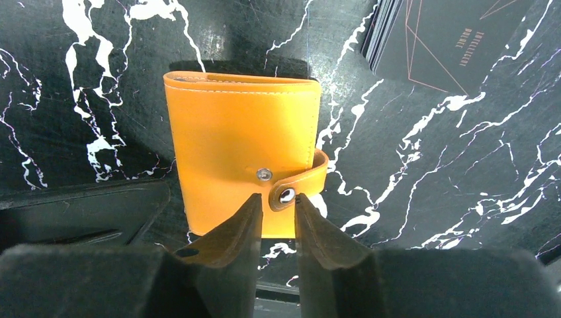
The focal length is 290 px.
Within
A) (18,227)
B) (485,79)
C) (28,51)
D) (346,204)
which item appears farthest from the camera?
(346,204)

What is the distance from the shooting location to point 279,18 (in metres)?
0.131

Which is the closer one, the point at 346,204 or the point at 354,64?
the point at 354,64

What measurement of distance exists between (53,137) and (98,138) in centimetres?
2.4

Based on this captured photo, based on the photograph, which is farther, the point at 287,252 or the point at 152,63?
the point at 287,252

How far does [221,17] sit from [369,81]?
3.15 inches

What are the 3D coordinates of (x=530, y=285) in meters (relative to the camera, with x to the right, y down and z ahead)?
(0.027, 0.013, 0.031)

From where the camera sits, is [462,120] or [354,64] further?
[462,120]

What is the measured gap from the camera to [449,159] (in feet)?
0.611

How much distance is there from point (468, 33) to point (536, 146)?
0.114 metres

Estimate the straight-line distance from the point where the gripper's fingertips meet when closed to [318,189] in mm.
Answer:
29

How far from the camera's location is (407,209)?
8.34 inches

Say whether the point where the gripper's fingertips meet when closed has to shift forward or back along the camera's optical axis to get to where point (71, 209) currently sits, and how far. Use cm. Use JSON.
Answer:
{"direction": "back", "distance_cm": 2.4}

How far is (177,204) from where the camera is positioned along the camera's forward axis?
0.194 meters

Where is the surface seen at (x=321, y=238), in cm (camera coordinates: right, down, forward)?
(1.2, 2.3, 8.7)

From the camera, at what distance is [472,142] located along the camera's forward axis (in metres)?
0.179

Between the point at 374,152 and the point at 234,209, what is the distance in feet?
0.333

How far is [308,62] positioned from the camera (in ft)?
0.470

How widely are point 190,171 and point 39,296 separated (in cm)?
12.8

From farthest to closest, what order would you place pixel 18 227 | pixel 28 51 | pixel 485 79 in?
pixel 485 79
pixel 28 51
pixel 18 227

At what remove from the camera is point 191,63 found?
0.140 m

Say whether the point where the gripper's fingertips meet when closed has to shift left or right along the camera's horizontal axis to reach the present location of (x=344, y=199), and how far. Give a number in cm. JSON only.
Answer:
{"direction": "right", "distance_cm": 4.6}

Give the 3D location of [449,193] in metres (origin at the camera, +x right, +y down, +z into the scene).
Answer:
(0.121, 0.023, 0.204)

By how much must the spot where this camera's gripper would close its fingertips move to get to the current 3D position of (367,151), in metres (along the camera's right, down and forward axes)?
(0.055, -0.026, 0.029)

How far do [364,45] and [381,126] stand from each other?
50 millimetres

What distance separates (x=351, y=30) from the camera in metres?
0.135

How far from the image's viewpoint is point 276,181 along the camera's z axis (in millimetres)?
158
